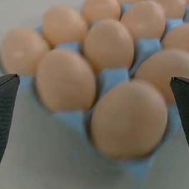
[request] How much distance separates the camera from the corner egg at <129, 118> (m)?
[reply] Approximately 0.108 m.
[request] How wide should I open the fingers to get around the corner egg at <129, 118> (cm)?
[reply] It's about 3.9 cm across.
